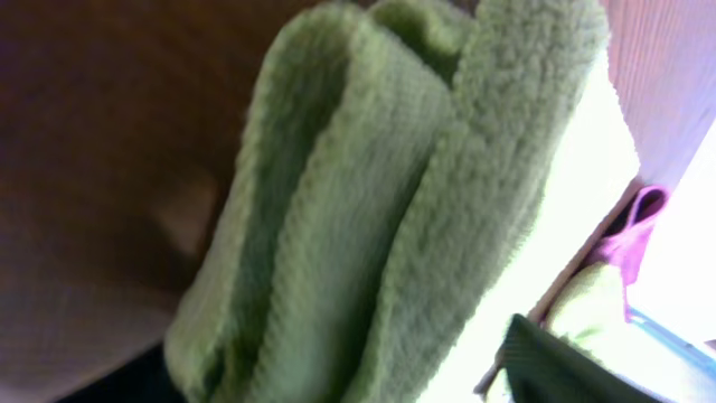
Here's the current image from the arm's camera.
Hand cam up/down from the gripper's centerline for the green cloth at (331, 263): up
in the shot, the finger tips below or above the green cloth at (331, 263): below
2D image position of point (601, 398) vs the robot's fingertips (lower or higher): lower
